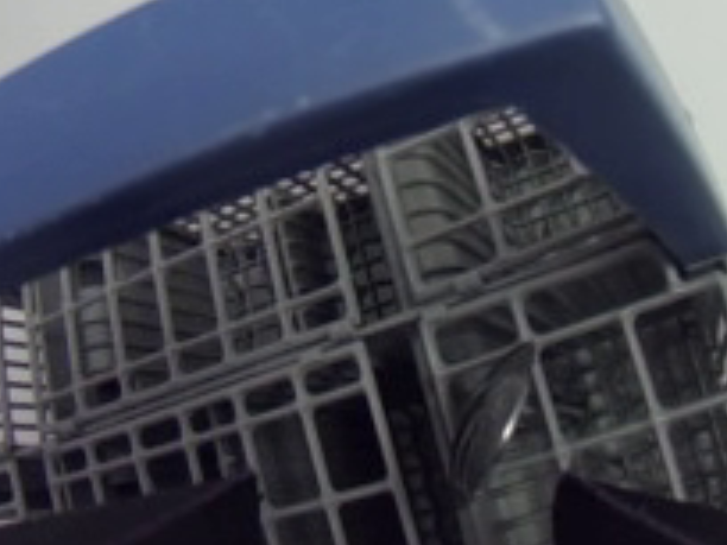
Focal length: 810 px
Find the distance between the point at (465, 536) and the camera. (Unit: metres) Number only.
0.136
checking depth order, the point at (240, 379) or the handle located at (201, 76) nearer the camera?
handle located at (201, 76)
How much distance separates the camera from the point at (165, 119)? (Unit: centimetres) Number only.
5.9
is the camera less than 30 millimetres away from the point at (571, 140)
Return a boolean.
False
